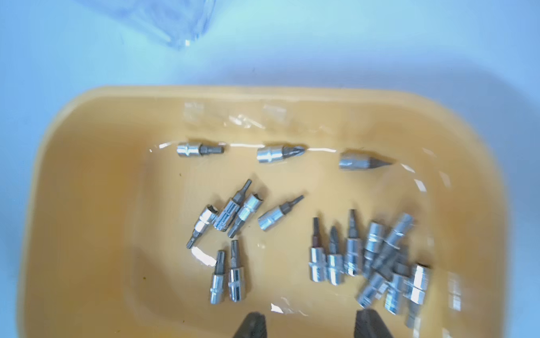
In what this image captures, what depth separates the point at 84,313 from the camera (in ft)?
0.64

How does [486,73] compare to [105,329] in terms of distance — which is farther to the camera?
[105,329]

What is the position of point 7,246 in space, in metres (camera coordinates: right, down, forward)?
(-0.236, 0.064, 0.255)

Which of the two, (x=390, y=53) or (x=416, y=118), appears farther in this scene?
(x=390, y=53)

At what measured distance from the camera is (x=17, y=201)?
0.837 feet

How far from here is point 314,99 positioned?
122 millimetres

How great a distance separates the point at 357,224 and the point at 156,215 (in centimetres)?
14.6

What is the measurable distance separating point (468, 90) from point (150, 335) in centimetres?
26.4

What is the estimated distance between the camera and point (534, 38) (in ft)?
0.50

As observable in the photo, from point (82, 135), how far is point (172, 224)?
0.267 ft

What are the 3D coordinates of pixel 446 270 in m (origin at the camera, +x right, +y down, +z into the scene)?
(0.104, 0.055, 0.153)

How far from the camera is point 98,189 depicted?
8.24 inches

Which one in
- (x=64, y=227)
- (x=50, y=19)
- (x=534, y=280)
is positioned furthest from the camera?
(x=50, y=19)

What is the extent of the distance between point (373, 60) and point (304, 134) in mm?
66

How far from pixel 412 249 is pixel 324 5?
0.537ft

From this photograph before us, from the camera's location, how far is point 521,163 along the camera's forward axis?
152 mm

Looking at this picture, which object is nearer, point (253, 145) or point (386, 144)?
point (386, 144)

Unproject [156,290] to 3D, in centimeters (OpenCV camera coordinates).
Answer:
(-8.3, 8.3, 20.4)

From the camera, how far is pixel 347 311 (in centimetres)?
17.0

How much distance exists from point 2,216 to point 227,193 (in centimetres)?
22.4

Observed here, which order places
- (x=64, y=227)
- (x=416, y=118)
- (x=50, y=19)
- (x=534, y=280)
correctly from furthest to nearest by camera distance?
(x=50, y=19) → (x=64, y=227) → (x=534, y=280) → (x=416, y=118)

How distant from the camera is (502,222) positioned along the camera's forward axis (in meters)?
0.10

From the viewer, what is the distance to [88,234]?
8.10 inches
